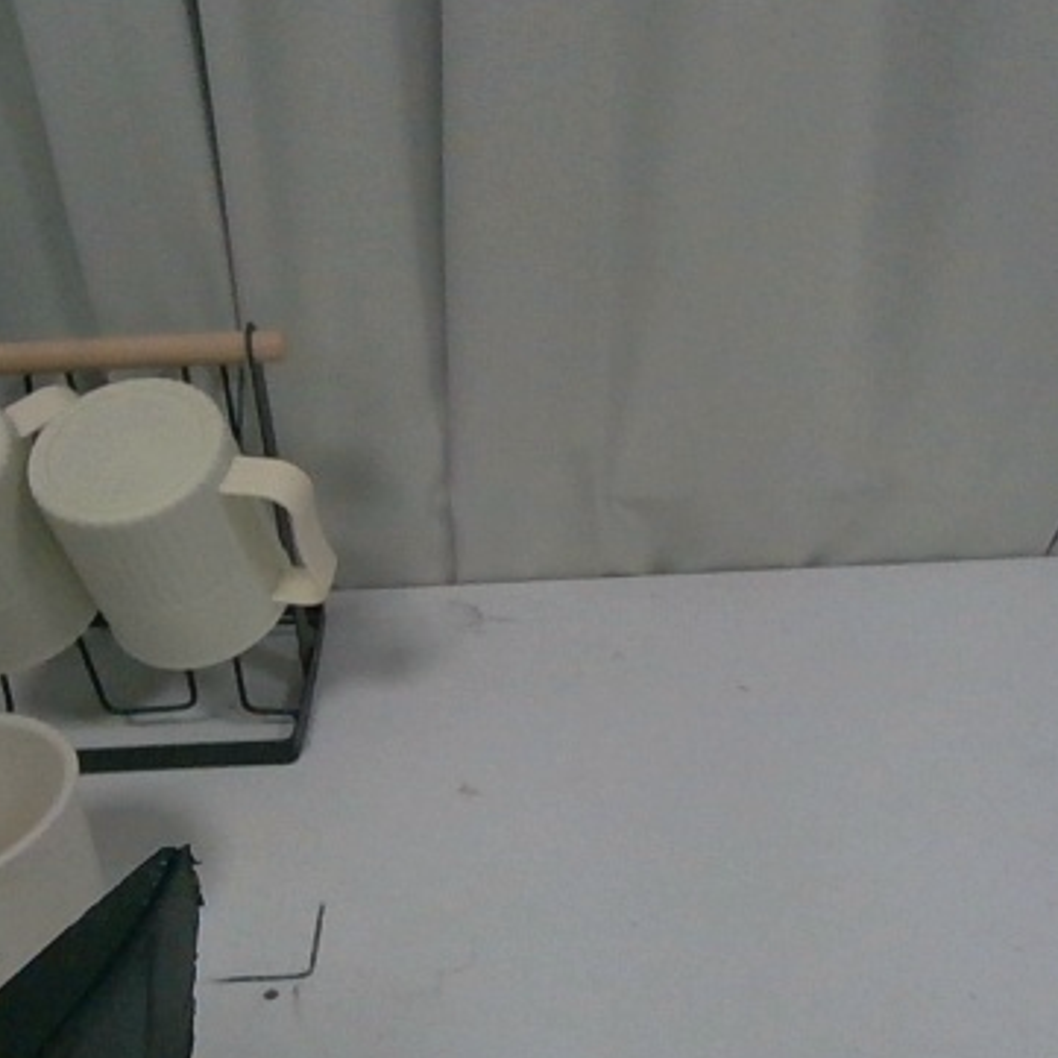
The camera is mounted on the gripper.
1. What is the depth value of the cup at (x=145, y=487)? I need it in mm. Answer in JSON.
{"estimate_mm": 423}
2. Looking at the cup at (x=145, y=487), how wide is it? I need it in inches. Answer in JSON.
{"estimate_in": 3.3}
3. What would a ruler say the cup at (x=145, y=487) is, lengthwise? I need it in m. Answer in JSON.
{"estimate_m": 0.117}
